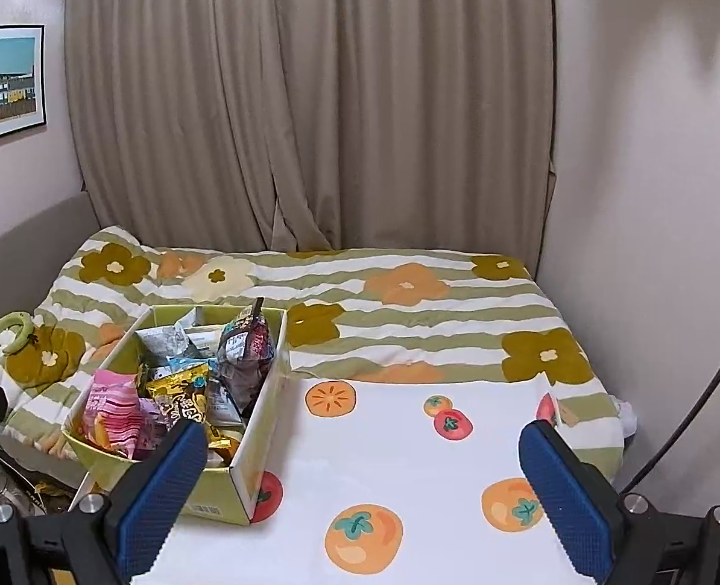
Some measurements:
which of pixel column 461, row 76 and pixel column 296, row 348 does the camera see from farther away
pixel column 461, row 76

What depth would a depth sensor at the camera report for pixel column 224, row 25, in centimetres? Leave out the unit.
112.4

What's the z-distance of pixel column 313, row 347 from the camera, in centimetres? Leave out the unit.
91.8

Pixel column 208, row 52 vs pixel column 620, row 265, which is nearer the lens?
pixel column 620, row 265

How far away does pixel column 468, row 281 sit from the point where this was shot, in centimetres? Leave out the unit.
120.8

How much is the distance from pixel column 468, row 281 to pixel column 620, row 265, in centimetres? Leave out the unit.
51.4

Roughly how far is pixel column 461, row 76 from pixel column 208, row 52 in the actual scene, in centimetres? Leave out the unit.
101.8

Based on this photo, what's the distance between pixel column 296, row 348 and pixel column 313, row 347, in centimetres? Leave out the unit.
4.3

